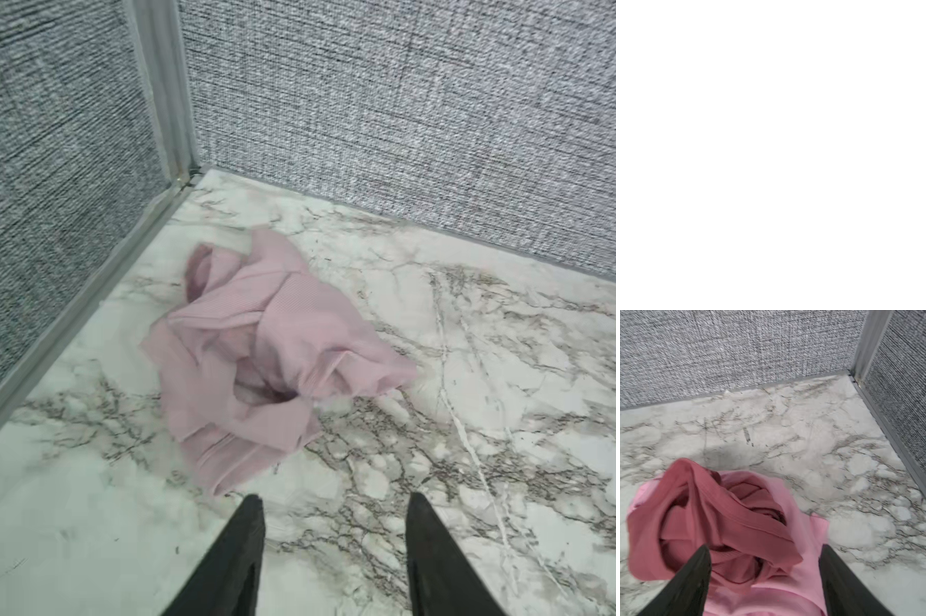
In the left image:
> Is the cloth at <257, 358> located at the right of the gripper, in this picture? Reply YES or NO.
NO
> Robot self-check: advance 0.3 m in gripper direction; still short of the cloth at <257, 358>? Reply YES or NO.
NO
